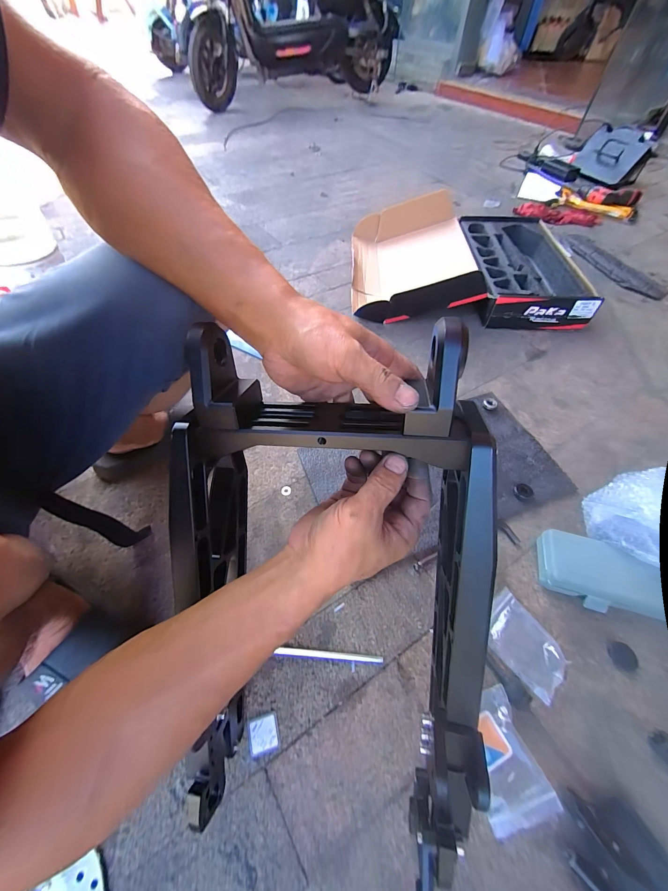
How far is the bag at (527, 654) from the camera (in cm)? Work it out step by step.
Edge pixels: (492, 605), (563, 681)
Real size ≈ 14.2 cm
Size in pixels = sqrt((563 - 492)^2 + (681 - 605)^2) = 104 px
Focal length ≈ 330 px
Distance = focal length * real size / size in pixels = 330 * 14.2 / 104 = 45.1 cm
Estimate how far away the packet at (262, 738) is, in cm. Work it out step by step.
Edge pixels: (263, 714), (263, 757)
Real size ≈ 5.1 cm
Size in pixels = 757 - 714 = 43 px
Distance = focal length * real size / size in pixels = 330 * 5.1 / 43 = 39.1 cm
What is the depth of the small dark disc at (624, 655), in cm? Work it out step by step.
Edge pixels: (614, 640), (632, 673)
Real size ≈ 5.1 cm
Size in pixels = sqrt((632 - 614)^2 + (673 - 640)^2) = 38 px
Distance = focal length * real size / size in pixels = 330 * 5.1 / 38 = 44.3 cm
